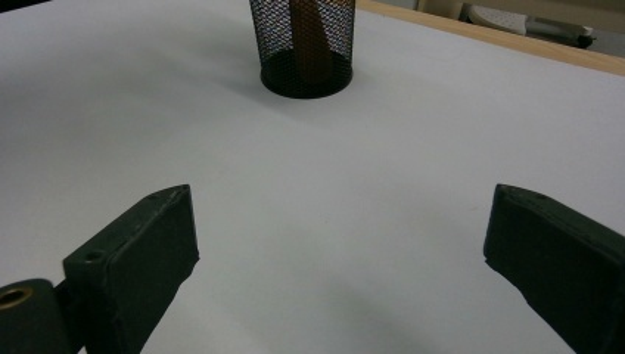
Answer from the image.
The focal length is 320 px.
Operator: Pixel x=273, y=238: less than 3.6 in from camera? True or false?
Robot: false
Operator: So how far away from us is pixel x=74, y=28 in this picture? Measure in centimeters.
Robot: The depth is 37.8 cm.
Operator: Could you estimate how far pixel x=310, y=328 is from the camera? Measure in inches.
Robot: 5.6 in from the camera.
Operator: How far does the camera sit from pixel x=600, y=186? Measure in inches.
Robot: 7.7 in.
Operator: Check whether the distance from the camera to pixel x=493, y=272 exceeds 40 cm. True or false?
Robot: false
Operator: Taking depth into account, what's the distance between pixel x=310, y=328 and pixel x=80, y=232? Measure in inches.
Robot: I get 5.5 in.
